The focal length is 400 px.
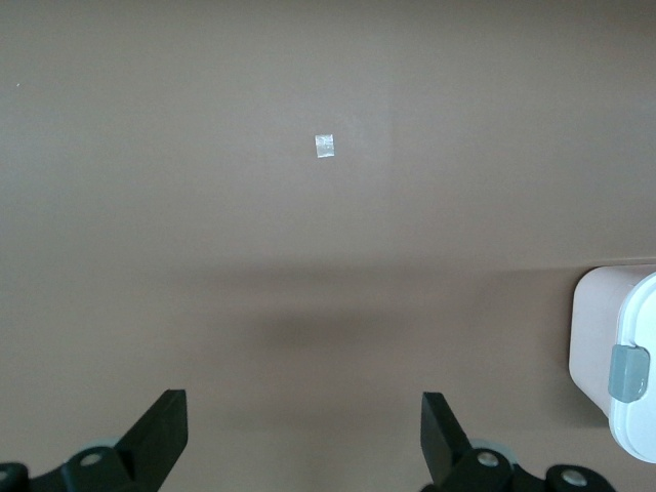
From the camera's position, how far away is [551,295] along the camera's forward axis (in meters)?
0.585

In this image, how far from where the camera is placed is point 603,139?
547mm

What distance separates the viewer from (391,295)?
1.915ft

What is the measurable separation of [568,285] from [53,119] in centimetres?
76.7

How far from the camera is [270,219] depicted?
56.4cm

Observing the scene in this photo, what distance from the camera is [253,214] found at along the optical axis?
56.3 cm

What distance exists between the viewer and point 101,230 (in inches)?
22.26

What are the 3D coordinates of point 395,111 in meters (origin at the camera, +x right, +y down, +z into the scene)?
(0.087, -0.189, 0.539)

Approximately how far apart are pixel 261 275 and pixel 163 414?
0.451 m

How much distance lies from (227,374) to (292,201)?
0.282 m

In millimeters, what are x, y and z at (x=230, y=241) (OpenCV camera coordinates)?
(-145, -13, 569)

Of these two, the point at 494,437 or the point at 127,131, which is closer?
the point at 127,131

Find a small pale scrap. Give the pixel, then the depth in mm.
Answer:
[325, 148], 547 mm

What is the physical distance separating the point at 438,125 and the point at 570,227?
0.242 m

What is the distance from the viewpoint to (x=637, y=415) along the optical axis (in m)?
0.455

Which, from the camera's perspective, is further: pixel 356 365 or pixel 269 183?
pixel 356 365

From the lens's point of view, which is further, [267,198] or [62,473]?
[267,198]

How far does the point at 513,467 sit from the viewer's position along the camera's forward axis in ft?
0.342
